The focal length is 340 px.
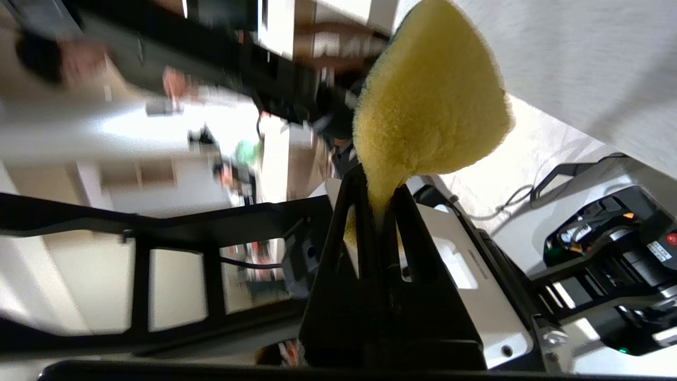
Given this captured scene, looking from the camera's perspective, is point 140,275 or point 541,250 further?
point 541,250

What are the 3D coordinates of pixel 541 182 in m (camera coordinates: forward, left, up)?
(0.993, -0.588, 0.021)

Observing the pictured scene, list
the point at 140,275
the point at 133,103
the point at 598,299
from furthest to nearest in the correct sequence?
the point at 133,103 → the point at 598,299 → the point at 140,275

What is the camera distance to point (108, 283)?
360.2 cm

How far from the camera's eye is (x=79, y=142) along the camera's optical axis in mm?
2978

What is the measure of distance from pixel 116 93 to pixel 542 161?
338.7cm

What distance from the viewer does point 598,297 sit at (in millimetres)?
778

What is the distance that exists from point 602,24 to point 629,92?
0.053 metres

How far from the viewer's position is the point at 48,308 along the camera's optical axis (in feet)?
11.115

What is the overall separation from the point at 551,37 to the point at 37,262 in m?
4.389

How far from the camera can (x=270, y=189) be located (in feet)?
5.399

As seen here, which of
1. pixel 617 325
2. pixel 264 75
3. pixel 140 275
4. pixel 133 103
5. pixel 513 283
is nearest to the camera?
pixel 140 275

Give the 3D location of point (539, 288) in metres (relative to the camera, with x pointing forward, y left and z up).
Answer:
(0.825, -0.485, -0.240)

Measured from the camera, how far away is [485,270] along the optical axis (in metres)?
0.409

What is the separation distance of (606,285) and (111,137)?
358.5 cm

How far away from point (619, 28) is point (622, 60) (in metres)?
0.021

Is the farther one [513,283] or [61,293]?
[61,293]

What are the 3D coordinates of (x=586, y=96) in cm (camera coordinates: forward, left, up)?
(25.4, -18.5, 7.0)

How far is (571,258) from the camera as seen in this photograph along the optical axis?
919 millimetres

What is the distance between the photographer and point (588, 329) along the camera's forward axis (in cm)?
93.7

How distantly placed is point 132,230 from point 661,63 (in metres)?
0.357

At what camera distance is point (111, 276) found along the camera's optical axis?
359.7 cm

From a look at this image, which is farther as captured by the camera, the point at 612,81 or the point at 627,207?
the point at 627,207
